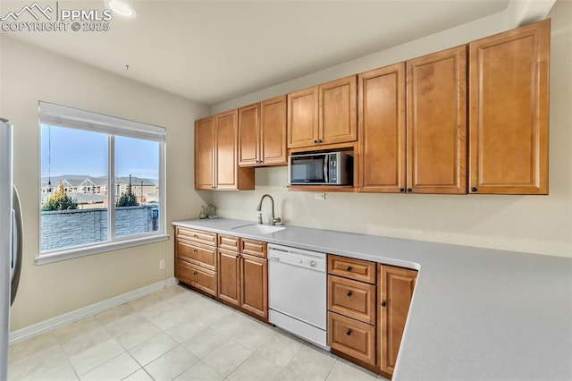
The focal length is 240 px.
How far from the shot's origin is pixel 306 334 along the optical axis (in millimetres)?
2057

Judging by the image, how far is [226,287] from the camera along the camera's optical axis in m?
2.70

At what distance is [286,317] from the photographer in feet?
7.14

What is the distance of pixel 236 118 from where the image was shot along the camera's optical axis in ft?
9.96

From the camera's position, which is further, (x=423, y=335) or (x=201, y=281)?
(x=201, y=281)

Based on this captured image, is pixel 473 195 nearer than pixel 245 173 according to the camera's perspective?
Yes

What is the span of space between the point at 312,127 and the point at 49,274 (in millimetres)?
2954

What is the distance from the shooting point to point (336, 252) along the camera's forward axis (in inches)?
73.4

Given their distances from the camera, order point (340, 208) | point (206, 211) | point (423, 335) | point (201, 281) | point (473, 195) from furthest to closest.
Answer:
1. point (206, 211)
2. point (201, 281)
3. point (340, 208)
4. point (473, 195)
5. point (423, 335)

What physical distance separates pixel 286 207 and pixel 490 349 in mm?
2378

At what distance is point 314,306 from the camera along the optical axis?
79.2 inches

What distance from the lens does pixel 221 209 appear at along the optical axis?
3.77m

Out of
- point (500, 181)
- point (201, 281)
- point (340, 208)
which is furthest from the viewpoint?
point (201, 281)

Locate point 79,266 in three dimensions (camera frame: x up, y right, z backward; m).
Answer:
(-0.81, -2.19, -2.49)

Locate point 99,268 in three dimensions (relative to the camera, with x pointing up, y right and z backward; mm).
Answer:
(-876, -2087, -2633)

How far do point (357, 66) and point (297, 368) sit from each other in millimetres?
2794

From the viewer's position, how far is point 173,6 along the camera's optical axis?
1697 millimetres

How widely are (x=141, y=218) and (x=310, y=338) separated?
8.32 ft

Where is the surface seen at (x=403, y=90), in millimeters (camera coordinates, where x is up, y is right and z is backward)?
(790, 932, -1863)

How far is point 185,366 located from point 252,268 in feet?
3.08

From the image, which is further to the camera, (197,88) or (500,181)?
(197,88)

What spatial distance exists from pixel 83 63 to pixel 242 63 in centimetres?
168

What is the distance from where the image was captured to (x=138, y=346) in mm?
2053
